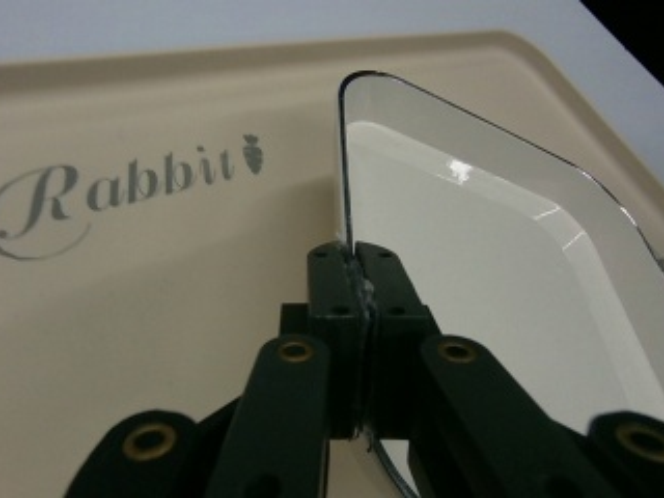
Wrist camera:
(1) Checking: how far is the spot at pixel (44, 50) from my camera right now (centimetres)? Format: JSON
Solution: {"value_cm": 16.9}
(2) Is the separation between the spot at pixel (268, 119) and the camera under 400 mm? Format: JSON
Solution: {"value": true}
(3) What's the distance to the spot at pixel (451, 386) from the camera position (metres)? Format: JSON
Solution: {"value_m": 0.062}
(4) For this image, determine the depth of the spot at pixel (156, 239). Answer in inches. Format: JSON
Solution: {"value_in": 5.9}
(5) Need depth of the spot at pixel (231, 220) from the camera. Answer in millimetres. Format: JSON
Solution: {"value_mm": 166}
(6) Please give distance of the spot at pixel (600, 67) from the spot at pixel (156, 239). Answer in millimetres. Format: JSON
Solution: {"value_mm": 418}
